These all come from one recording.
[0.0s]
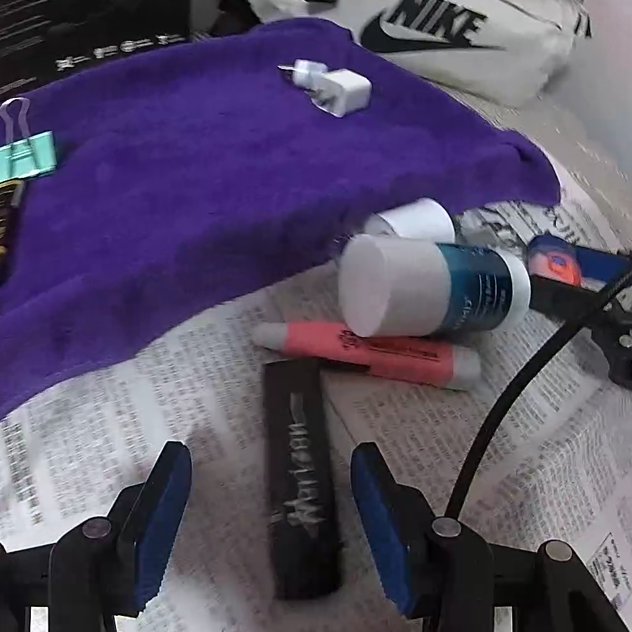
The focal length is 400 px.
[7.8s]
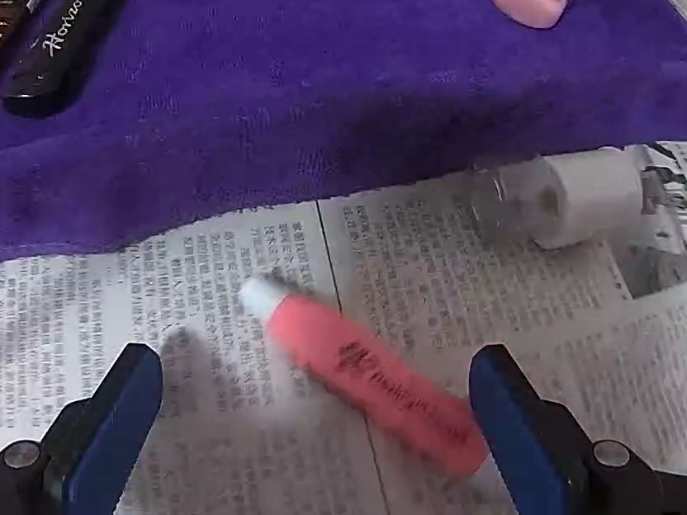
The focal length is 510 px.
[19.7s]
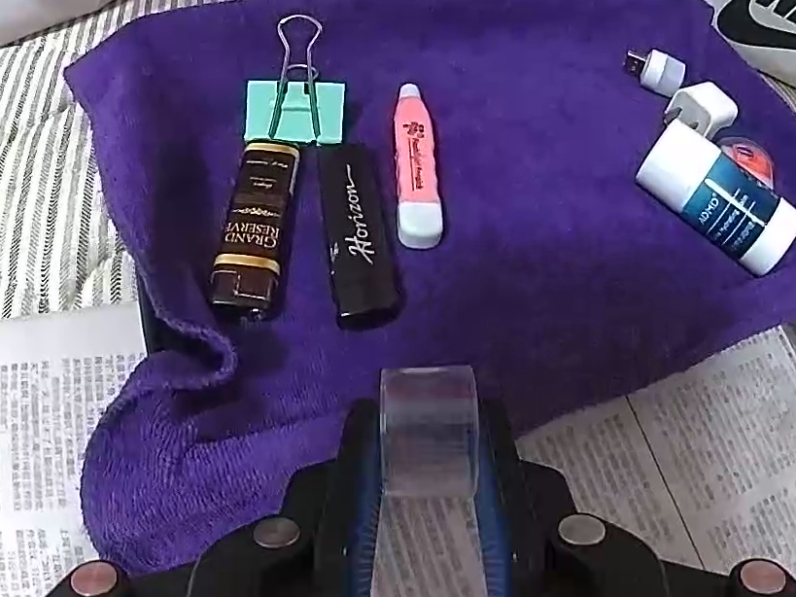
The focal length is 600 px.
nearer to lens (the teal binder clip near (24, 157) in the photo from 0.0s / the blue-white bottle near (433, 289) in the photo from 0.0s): The blue-white bottle
